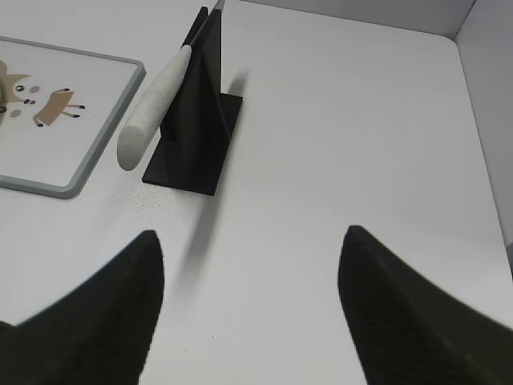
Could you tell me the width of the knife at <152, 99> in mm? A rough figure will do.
About 19 mm, judging by the image.
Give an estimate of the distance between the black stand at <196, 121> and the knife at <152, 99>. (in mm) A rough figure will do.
Roughly 116 mm.
